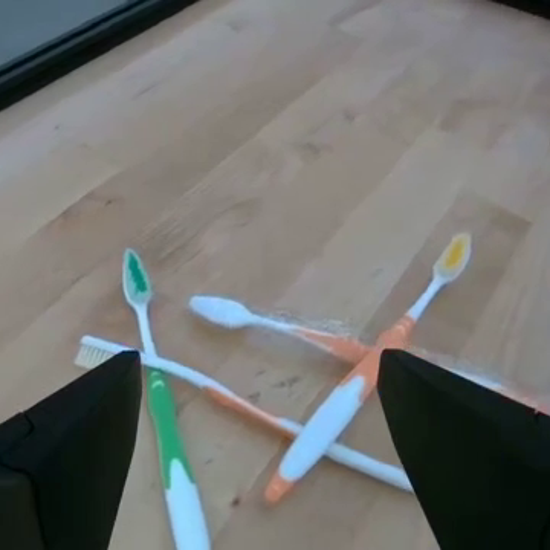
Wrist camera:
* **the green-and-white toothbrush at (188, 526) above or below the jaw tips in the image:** Below
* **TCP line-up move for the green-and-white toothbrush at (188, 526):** Left: 2 centimetres; down: 11 centimetres
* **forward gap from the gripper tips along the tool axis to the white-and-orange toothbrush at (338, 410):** 10 centimetres
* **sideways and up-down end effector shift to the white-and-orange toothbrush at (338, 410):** Right: 5 centimetres; down: 8 centimetres
